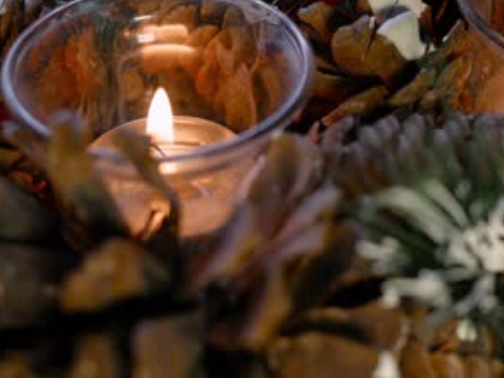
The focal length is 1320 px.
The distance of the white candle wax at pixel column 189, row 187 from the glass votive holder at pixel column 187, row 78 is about 7.4 cm.
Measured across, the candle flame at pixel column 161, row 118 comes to 0.6 cm.
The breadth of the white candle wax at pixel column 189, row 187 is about 3.1 cm.
